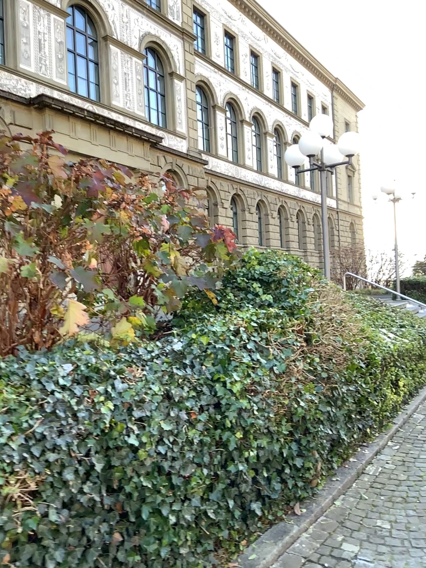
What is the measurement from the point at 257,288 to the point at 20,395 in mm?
2425

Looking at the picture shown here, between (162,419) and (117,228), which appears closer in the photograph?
(162,419)

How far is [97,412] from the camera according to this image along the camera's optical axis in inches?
85.5

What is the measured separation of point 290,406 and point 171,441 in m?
1.24

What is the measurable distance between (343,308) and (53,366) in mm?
3461

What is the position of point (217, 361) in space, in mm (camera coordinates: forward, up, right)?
(3023, -537, 35)

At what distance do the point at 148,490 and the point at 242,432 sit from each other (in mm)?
846

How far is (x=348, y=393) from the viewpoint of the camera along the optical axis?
4332 mm

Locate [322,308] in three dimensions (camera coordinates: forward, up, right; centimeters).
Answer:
(437, -28, 102)

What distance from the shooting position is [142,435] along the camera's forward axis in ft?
7.48

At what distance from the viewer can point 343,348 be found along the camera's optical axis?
441 cm

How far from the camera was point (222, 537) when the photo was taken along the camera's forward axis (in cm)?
264

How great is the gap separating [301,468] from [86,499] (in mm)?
1996

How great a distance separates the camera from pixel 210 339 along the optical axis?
121 inches

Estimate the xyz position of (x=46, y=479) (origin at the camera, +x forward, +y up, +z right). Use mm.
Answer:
(1811, -773, -635)

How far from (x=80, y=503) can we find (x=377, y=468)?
10.0 ft

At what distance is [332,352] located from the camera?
160 inches

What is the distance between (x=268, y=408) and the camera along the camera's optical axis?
10.2ft

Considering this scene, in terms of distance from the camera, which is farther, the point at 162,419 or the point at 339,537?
the point at 339,537

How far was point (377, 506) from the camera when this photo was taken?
11.5 ft
